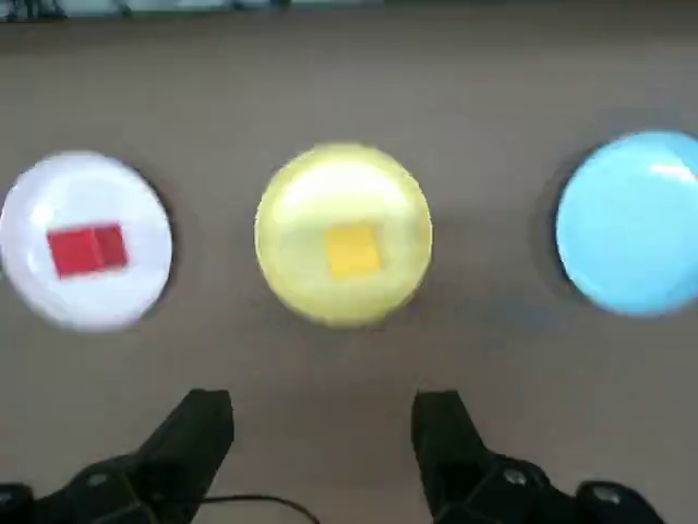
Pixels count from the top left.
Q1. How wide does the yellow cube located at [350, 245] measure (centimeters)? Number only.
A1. 5

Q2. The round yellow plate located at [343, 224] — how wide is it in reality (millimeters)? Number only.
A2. 183

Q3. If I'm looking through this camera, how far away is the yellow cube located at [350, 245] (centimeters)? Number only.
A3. 42

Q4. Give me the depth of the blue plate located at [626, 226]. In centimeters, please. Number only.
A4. 44

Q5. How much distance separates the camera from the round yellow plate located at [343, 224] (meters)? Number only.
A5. 0.44

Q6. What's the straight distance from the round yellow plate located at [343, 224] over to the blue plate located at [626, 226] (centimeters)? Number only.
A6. 30

